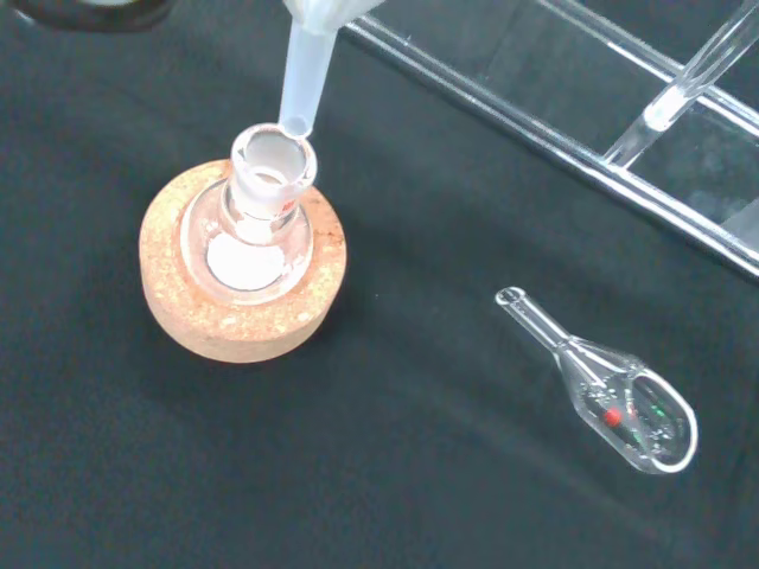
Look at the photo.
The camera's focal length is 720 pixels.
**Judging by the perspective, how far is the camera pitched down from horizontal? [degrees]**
62

